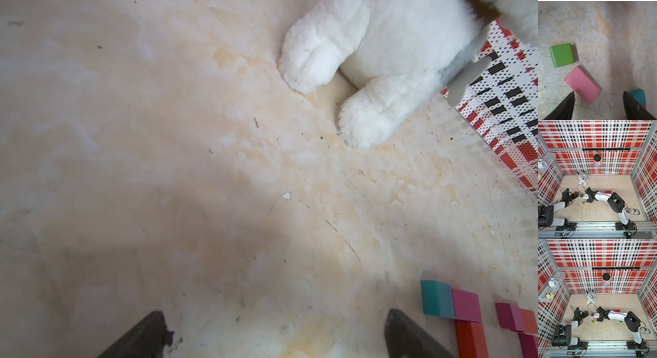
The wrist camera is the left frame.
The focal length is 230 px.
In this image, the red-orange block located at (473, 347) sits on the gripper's right.
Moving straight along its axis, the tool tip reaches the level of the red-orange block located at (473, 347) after 3 inches.
